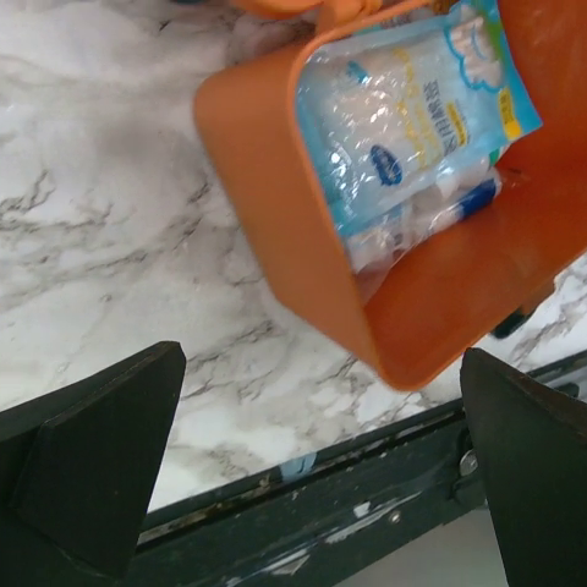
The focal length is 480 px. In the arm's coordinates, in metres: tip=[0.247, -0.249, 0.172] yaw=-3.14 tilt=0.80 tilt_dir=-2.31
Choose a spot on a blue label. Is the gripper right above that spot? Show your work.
Blue label: pixel (384, 162)
Where the gripper would land: (170, 262)
Gap right in the image ≈ 0.103 m
Gap up in the image ≈ 0.054 m
Image right, in the arm's axes = (cos(yaw), sin(yaw)) = (cos(-3.14), sin(-3.14)) = (-1.000, -0.002)
Image up, in the arm's axes = (-sin(yaw), cos(yaw)) = (0.002, -1.000)
Move = gap right × image right + gap up × image up = 0.103 × (-1.000, -0.002) + 0.054 × (0.002, -1.000) = (-0.103, -0.054) m
New position = tip + move = (0.247, -0.249) + (-0.103, -0.054) = (0.144, -0.303) m
Length of the move = √((-0.103)² + (-0.054)²) = 0.116 m
Lined up (within 0.02 m)? 0.116 ≥ 0.02, so no
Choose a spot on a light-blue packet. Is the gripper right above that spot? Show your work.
Light-blue packet: pixel (405, 103)
Where the gripper would land: (170, 262)
Gap right in the image ≈ 0.121 m
Gap up in the image ≈ 0.085 m
Image right, in the arm's axes = (cos(yaw), sin(yaw)) = (cos(-3.14), sin(-3.14)) = (-1.000, -0.002)
Image up, in the arm's axes = (-sin(yaw), cos(yaw)) = (0.002, -1.000)
Move = gap right × image right + gap up × image up = 0.121 × (-1.000, -0.002) + 0.085 × (0.002, -1.000) = (-0.121, -0.085) m
New position = tip + move = (0.247, -0.249) + (-0.121, -0.085) = (0.126, -0.334) m
Length of the move = √((-0.121)² + (-0.085)²) = 0.148 m
Lined up (within 0.02 m)? 0.148 ≥ 0.02, so no
